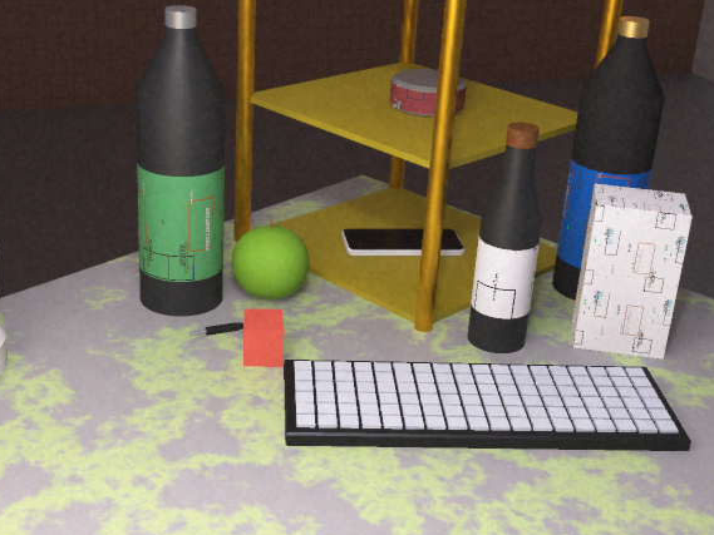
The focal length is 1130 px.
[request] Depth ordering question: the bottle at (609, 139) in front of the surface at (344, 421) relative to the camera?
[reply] no
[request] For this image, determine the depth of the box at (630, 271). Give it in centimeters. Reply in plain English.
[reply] The camera is 112.3 cm from the box at (630, 271).
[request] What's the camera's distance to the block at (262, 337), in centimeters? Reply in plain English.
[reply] Roughly 107.8 cm from the viewpoint.
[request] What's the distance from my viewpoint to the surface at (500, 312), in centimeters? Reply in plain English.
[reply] It's 112.7 cm away.
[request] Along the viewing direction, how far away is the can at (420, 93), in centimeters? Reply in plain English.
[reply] Looks like 123.9 cm.
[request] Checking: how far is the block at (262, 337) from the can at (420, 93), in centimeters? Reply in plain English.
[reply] Somewhere around 34.4 cm.
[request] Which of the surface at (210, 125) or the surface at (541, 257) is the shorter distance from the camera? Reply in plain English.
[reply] The surface at (210, 125) is in front.
